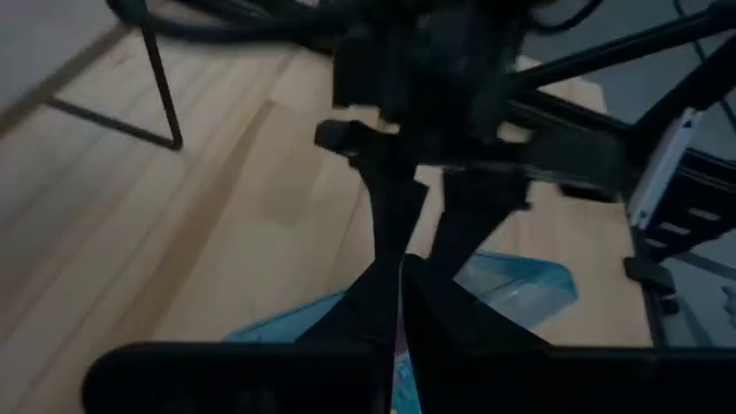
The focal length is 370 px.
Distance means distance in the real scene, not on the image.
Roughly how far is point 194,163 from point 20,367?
204mm

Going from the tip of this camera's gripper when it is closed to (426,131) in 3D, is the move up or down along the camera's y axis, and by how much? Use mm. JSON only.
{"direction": "up", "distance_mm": 63}

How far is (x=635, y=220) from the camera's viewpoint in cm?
47.3

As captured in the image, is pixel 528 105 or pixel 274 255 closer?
pixel 274 255

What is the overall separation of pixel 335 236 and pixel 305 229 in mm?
30

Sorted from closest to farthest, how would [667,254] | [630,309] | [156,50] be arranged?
[156,50] → [630,309] → [667,254]

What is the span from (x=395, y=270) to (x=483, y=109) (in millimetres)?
138

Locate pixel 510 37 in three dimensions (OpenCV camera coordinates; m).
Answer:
(0.077, -0.097, 0.205)

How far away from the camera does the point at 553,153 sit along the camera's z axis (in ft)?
0.518

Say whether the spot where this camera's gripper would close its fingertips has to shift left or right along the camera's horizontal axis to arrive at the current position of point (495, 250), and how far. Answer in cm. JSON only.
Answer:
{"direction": "right", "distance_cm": 12.3}

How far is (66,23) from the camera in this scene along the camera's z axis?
22.6 cm

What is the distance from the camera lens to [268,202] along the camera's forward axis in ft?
1.200

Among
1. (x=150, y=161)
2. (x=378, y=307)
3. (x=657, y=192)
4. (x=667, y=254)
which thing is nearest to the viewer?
(x=378, y=307)

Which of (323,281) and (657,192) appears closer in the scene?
(323,281)

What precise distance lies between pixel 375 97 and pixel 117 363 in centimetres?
16.0

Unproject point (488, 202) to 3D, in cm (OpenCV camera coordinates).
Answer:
(6.2, -0.4, 19.7)

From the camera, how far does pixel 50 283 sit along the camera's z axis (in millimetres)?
280

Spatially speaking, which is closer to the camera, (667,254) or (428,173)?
(428,173)

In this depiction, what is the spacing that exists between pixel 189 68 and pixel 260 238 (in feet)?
0.808

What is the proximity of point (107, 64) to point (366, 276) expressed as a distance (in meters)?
0.470

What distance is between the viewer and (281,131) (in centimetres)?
41.9

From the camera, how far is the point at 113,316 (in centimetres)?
27.8

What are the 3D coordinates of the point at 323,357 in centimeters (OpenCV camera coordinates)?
(-0.4, 1.4, 3.5)

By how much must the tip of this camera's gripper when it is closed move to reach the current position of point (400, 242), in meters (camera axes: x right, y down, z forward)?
(0.009, 0.000, 0.124)

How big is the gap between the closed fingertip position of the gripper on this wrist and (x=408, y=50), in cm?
10.6

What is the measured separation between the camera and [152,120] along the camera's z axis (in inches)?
15.18

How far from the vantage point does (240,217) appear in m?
0.349
